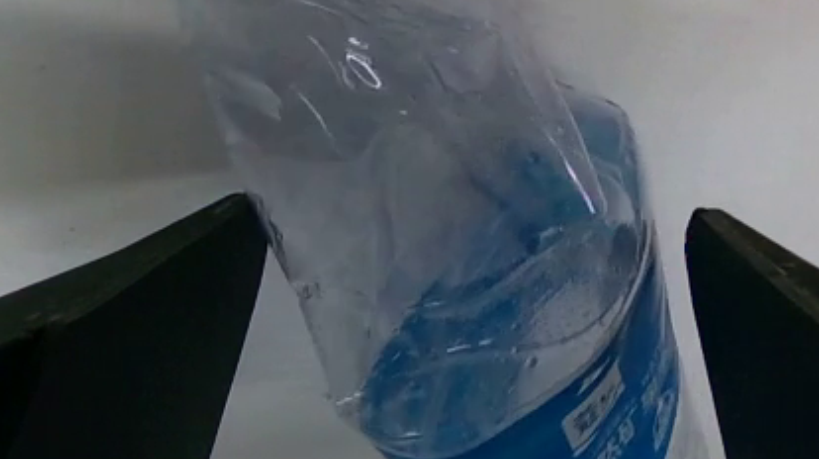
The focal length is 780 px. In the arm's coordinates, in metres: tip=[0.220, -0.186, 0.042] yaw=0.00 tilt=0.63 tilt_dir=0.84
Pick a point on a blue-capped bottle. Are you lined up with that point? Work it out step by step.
Blue-capped bottle: at (452, 202)
Spot straight below the gripper: (470, 218)
Gap right in the image: about -0.009 m
Gap up in the image: about 0.012 m
Image right, in the arm's axes = (cos(yaw), sin(yaw)) = (cos(0.00), sin(0.00)) = (1.000, 0.000)
Image up, in the arm's axes = (-sin(yaw), cos(yaw)) = (0.000, 1.000)
Move = gap right * image right + gap up * image up = -0.009 * (1.000, 0.000) + 0.012 * (0.000, 1.000) = (-0.009, 0.012) m
Target = tip + move = (0.220, -0.186) + (-0.009, 0.012) = (0.211, -0.174) m
Distance to move = sqrt((-0.009)^2 + 0.012^2) = 0.015 m
Lined up (within 0.02 m)? 0.015 < 0.02, so yes
